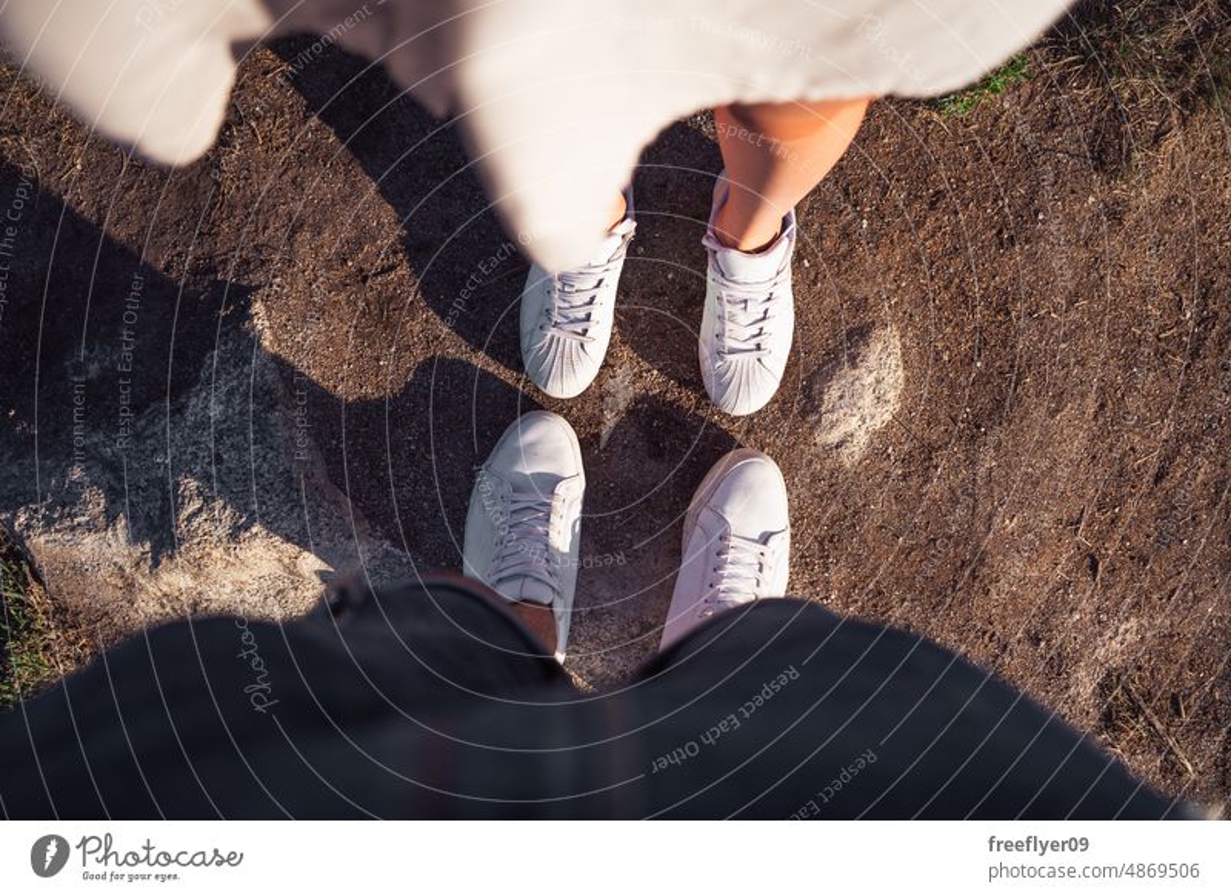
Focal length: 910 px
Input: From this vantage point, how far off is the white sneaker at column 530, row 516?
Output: 91.1 cm.
